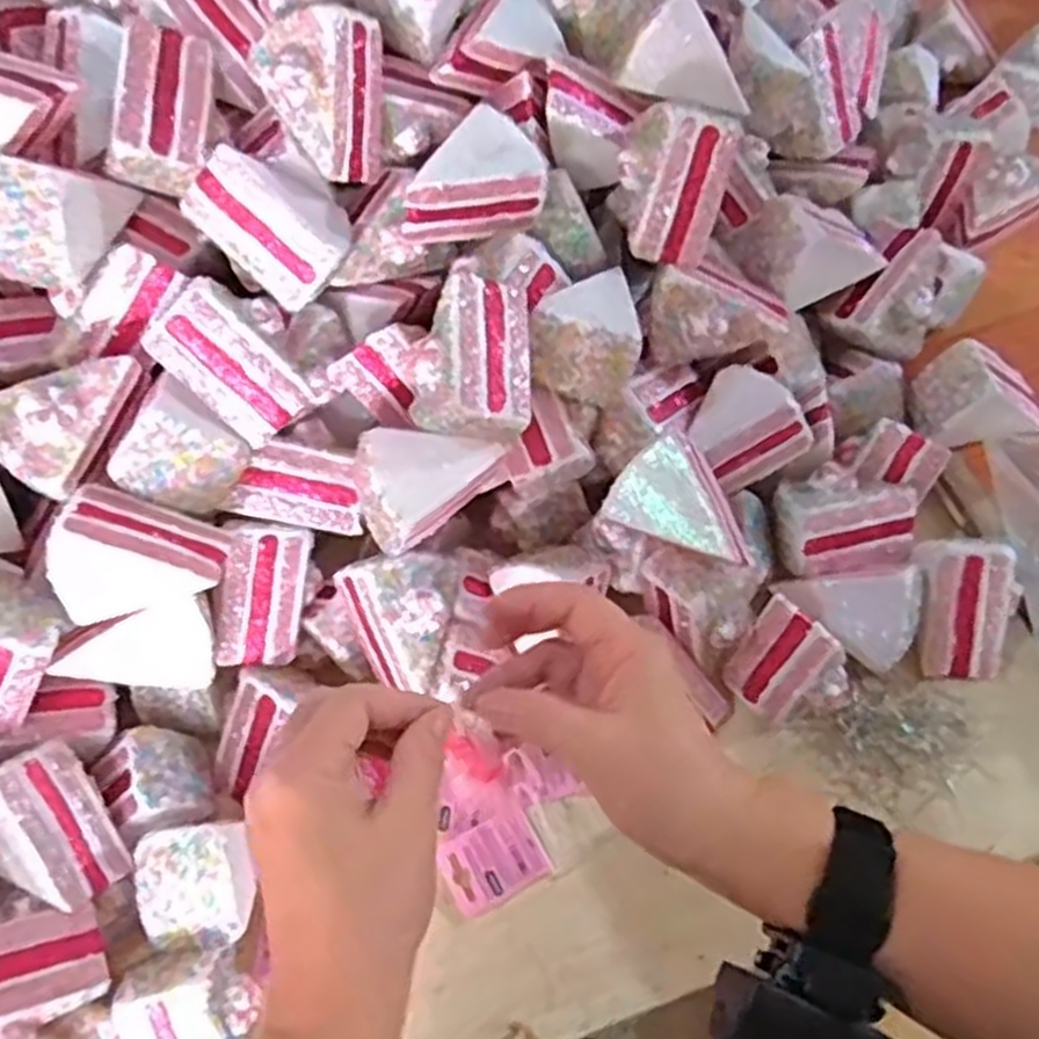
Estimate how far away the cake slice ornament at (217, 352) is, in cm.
53.8
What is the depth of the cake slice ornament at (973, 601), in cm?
60.0
